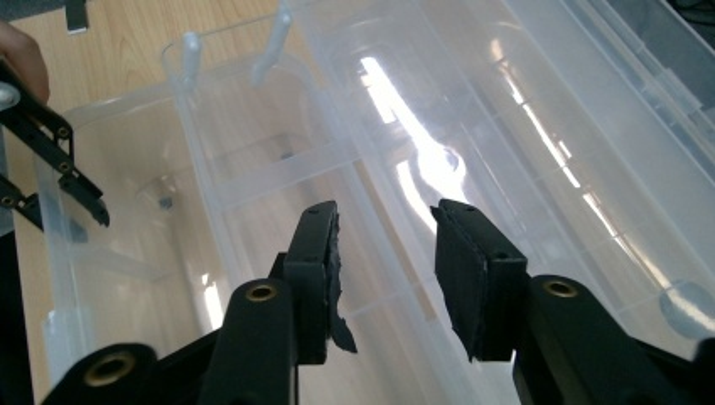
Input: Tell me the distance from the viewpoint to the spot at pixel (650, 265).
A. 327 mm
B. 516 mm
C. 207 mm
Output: A.
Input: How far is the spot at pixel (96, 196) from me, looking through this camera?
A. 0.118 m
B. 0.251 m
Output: B.
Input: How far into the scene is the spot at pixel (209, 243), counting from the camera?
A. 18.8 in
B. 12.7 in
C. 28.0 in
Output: B.
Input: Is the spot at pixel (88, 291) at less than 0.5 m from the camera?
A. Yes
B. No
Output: A.
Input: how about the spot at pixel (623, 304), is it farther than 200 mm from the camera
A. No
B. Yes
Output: B.
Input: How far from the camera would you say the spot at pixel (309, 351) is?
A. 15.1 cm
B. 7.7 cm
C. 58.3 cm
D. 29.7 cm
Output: B.
